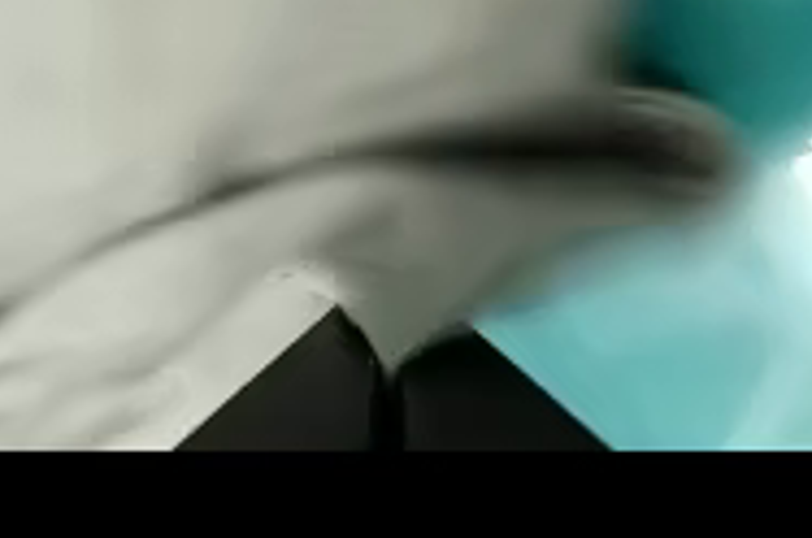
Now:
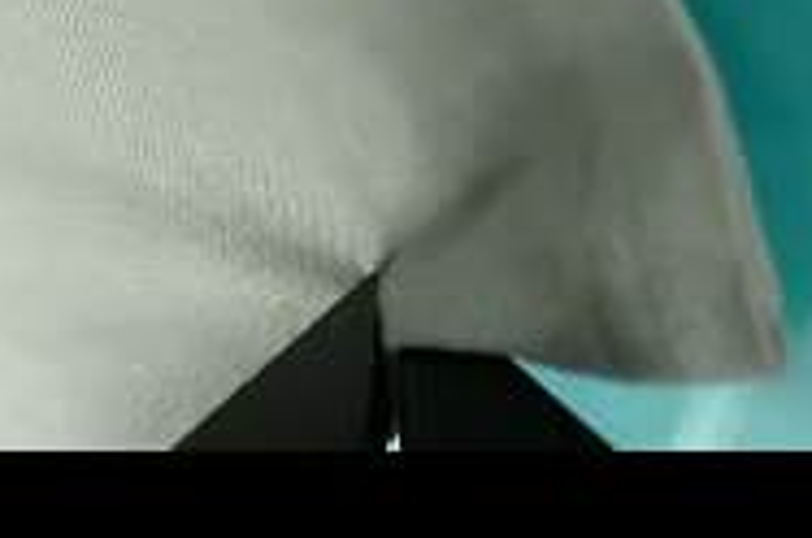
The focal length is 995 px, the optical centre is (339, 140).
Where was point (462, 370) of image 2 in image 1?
on the gripper
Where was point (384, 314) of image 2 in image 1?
on the gripper
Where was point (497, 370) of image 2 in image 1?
on the gripper
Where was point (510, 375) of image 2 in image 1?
on the gripper
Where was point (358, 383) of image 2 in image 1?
on the gripper
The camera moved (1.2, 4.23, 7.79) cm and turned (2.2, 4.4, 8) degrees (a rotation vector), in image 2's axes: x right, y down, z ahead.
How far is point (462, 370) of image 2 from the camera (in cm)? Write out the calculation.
Match in image 1: it moves with the camera, so can't triangulate
Estimated depth ≈ 12.4 cm
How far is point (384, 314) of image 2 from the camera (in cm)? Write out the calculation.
Match in image 1: it moves with the camera, so can't triangulate
Estimated depth ≈ 14.8 cm
